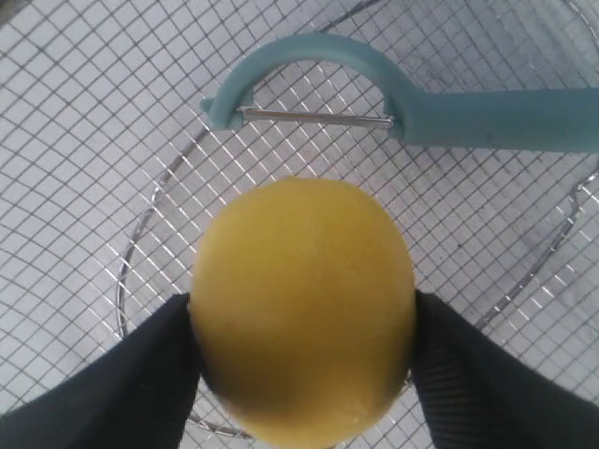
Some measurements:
Measured at the fingertips, my distance to the lemon at 304,303 is 28mm.
